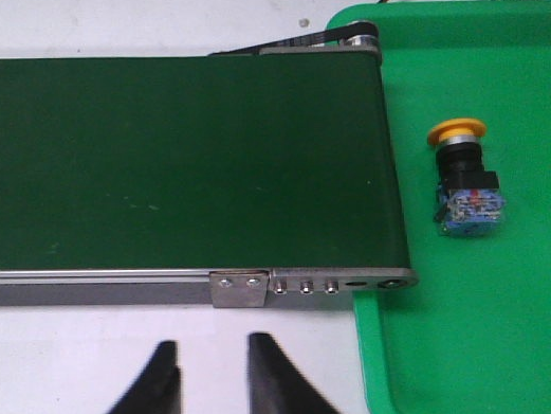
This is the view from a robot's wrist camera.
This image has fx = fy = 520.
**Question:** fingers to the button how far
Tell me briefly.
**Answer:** About 11.2 inches from the button.

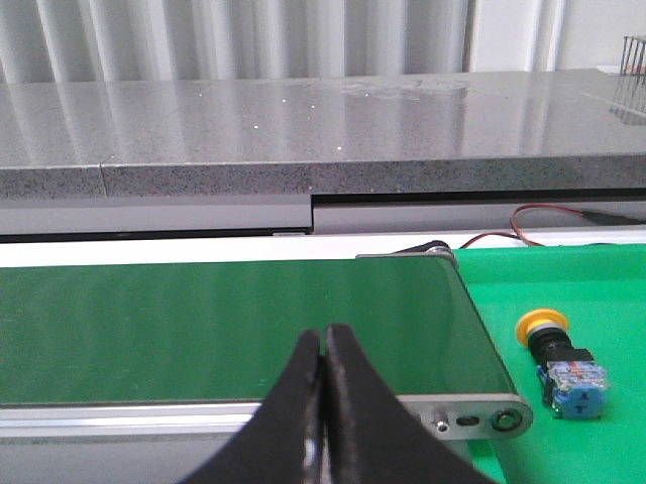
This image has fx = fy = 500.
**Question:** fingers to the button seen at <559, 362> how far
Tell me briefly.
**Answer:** About 10.7 inches from the button seen at <559, 362>.

